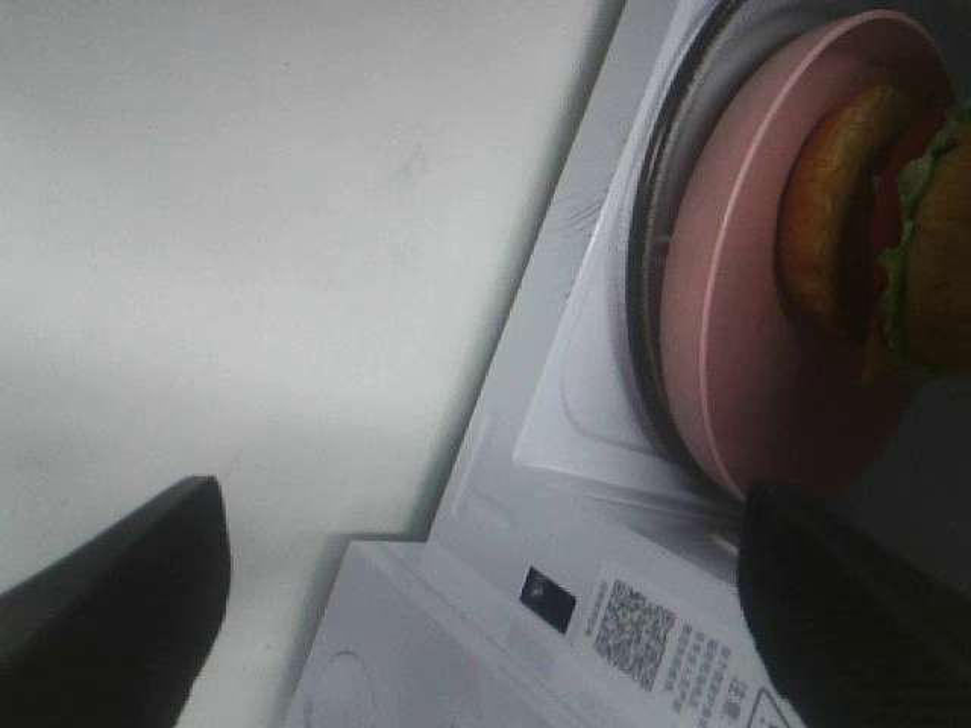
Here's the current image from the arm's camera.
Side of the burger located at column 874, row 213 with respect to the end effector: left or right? right
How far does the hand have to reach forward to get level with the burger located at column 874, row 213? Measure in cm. 20.8 cm
